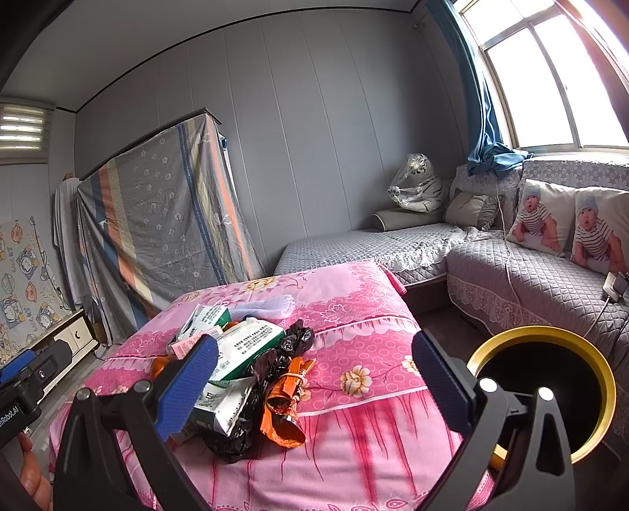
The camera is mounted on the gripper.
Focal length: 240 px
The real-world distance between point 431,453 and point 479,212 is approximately 163.1 cm.
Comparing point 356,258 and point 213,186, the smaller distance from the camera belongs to point 356,258.
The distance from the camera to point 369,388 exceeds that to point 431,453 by 10.2 cm.
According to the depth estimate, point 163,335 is 51.6 cm from the camera.
